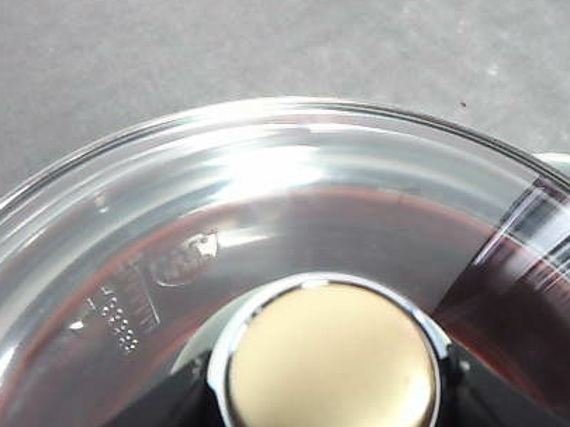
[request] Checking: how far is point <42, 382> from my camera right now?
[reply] 18.5 cm
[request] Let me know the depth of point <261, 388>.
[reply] 10.6 cm
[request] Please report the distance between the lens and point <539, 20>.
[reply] 47.0 cm
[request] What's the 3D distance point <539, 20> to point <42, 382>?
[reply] 42.8 cm
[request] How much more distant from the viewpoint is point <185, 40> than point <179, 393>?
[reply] 35.3 cm
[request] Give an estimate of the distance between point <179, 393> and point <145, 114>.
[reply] 33.6 cm
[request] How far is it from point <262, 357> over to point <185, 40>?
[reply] 38.6 cm
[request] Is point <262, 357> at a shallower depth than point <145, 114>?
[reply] Yes
